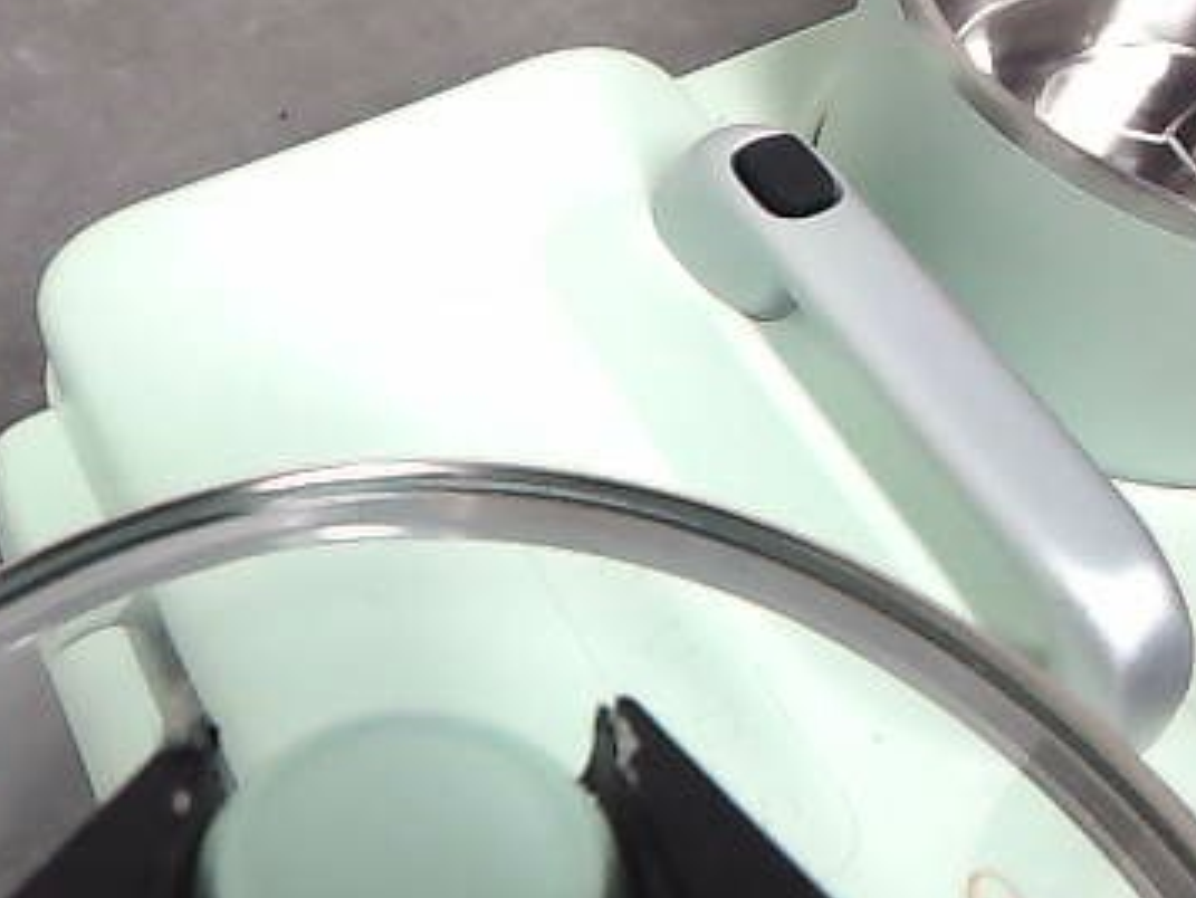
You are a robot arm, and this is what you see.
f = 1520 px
Input: Please estimate the real-world length of the curved chrome handle, taking its longest visible dimension. A rough figure will do.
Output: 14 cm.
